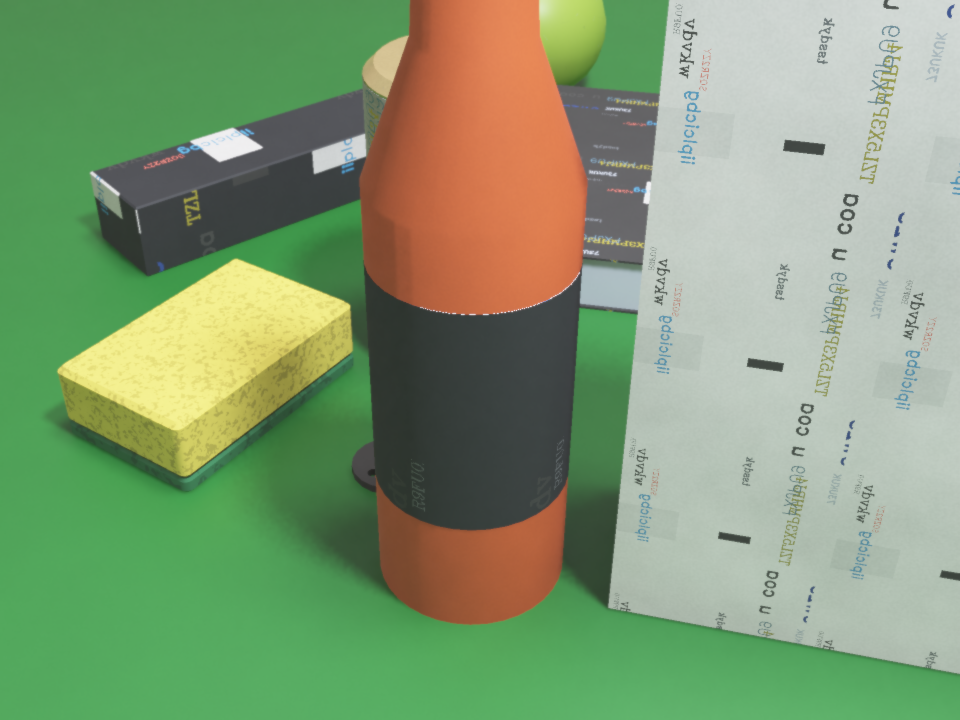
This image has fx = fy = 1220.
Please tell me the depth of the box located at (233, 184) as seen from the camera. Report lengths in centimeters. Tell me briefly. Around 54.6 centimeters.
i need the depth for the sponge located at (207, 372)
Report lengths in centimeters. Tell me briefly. 43.1 centimeters from the camera.
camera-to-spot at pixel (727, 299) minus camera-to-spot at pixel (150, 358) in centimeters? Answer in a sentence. My estimate is -12.9 centimeters.
